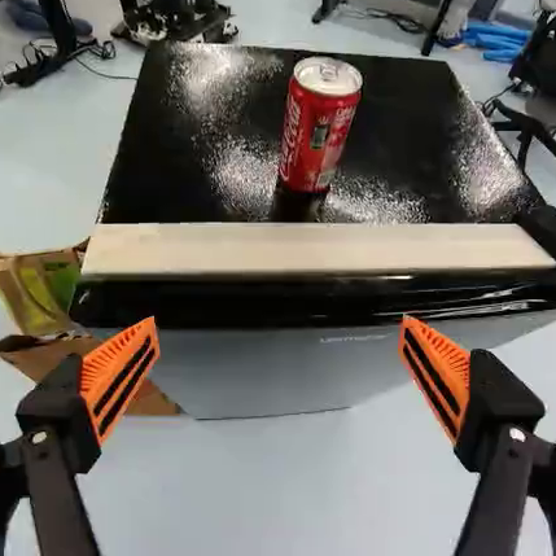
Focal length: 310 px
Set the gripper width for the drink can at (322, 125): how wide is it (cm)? 6 cm, roughly.
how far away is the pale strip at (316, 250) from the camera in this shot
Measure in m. Close to 0.28 m.
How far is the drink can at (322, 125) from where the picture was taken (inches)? It's 10 in away.
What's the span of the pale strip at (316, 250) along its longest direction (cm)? Best guess, 42 cm.
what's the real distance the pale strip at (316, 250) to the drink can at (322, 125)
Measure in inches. Around 4 in, point to point.
